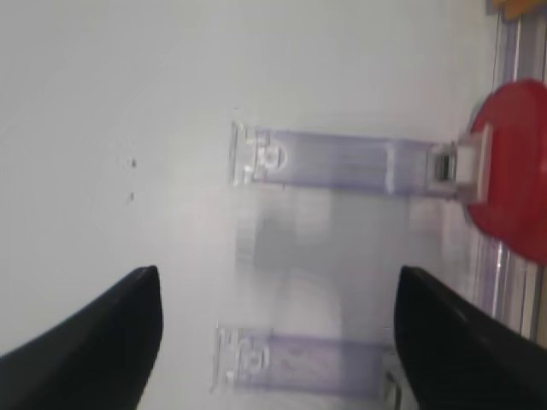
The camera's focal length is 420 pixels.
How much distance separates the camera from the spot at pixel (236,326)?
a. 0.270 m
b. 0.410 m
a
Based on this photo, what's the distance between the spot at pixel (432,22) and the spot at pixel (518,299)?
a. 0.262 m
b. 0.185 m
b
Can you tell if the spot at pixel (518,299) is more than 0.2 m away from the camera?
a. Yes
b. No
a
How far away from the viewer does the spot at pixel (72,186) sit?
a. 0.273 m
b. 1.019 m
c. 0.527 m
a
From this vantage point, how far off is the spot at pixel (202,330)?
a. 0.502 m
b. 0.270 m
b
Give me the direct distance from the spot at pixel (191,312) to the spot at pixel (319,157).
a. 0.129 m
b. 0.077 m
a
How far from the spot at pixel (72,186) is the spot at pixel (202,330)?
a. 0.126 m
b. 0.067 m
a
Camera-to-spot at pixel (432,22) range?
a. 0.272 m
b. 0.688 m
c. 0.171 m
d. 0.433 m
a
